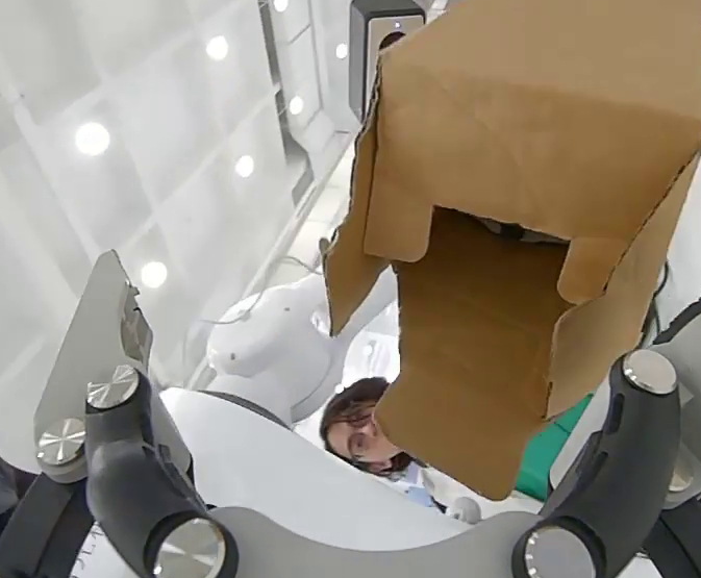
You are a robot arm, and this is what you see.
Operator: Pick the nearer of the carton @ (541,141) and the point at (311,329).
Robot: The carton @ (541,141)
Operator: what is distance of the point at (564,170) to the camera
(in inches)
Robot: Approx. 4.8 inches
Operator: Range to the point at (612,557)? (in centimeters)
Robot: Approx. 5.9 centimeters
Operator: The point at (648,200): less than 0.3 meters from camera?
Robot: Yes
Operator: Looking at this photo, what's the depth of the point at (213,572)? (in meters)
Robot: Approx. 0.059 meters
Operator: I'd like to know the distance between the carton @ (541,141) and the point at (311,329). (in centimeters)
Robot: Approx. 44.1 centimeters
